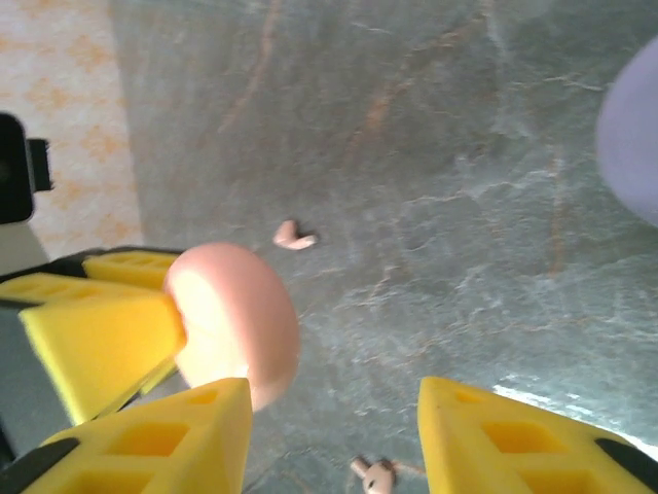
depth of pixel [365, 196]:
19.7 centimeters.
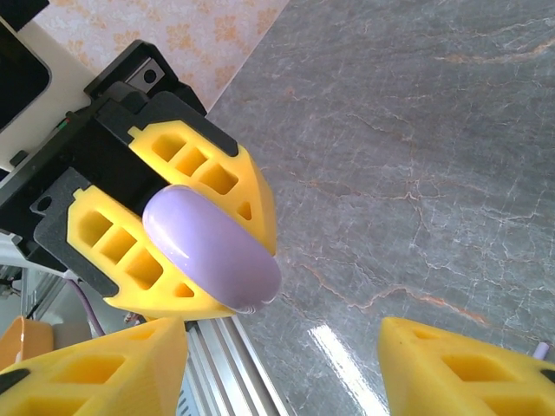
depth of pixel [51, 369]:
6.3 centimeters.
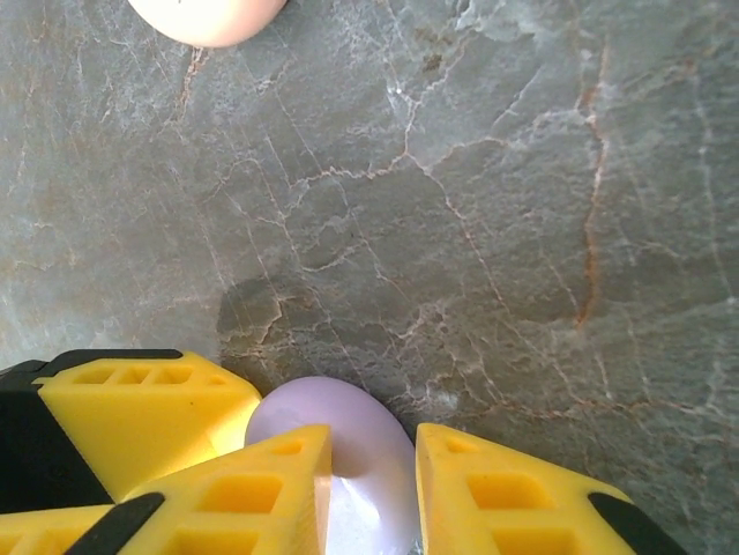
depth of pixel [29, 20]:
16.3 centimeters.
